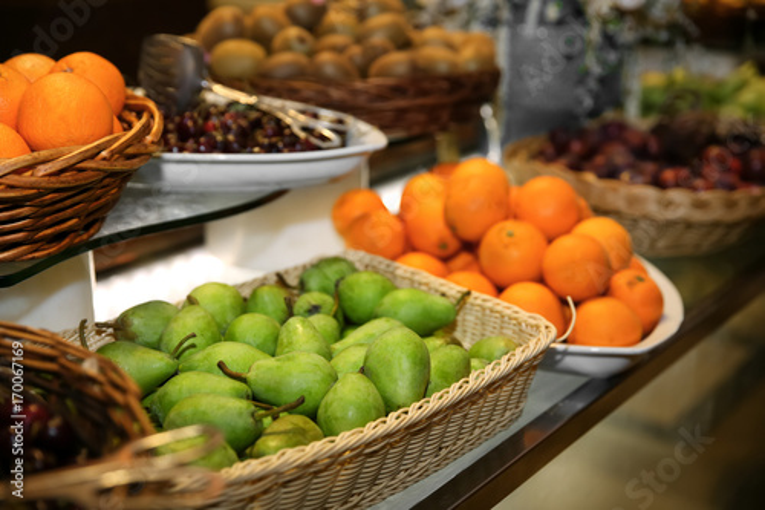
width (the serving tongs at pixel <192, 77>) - 5 centimetres
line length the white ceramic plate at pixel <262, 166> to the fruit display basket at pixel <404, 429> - 36 centimetres
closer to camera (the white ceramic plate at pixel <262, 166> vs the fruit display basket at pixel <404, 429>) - The fruit display basket
